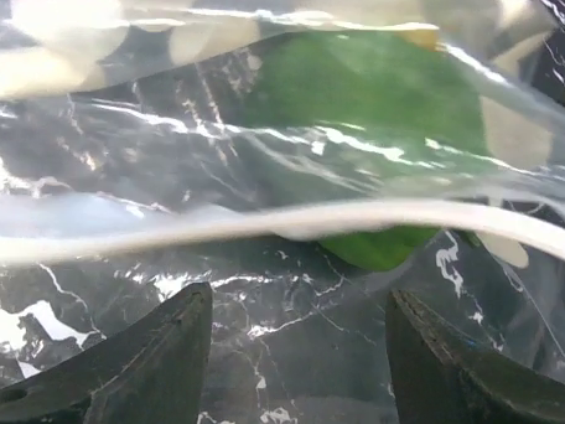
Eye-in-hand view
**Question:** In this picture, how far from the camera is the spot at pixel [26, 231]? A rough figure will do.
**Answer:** I'd estimate 16 cm.

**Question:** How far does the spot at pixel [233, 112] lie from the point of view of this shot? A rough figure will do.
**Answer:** Somewhere near 20 cm.

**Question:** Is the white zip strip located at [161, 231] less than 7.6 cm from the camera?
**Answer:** no

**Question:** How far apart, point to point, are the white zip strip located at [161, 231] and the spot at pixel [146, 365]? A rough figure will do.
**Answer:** That's roughly 9 cm.

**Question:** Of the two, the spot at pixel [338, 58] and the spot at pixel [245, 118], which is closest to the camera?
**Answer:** Closer: the spot at pixel [338, 58]

